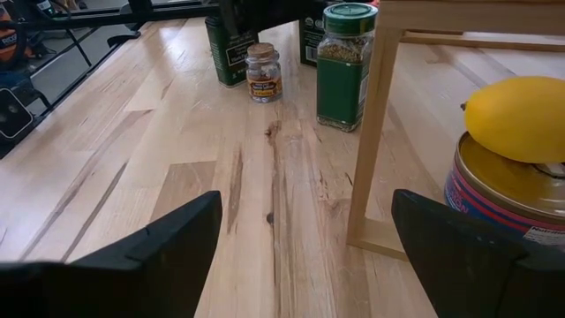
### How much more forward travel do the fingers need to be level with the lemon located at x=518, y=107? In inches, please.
Something like 2.7 inches.

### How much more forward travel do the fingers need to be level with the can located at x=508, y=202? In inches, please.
Something like 1.8 inches.

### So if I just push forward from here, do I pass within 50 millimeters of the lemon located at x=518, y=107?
no

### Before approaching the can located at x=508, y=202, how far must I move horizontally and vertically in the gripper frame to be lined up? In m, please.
The gripper should go 0.119 meters to the right and 0.024 meters down.

